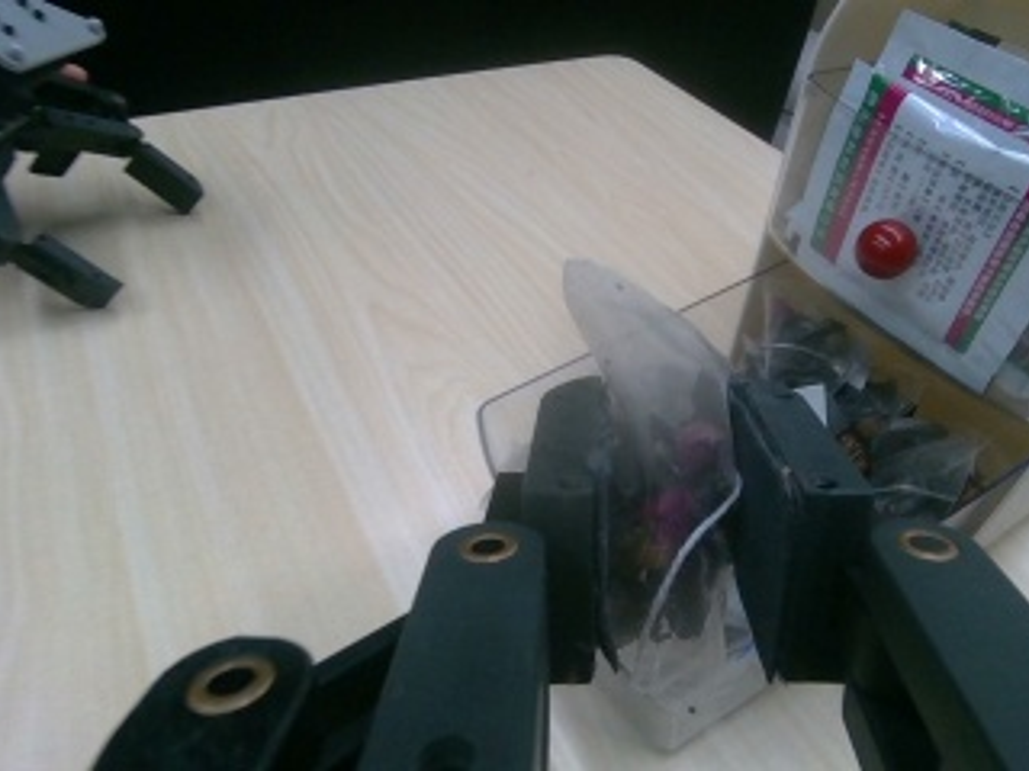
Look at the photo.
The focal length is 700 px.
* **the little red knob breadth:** 1.7 centimetres
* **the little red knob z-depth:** 20.0 centimetres
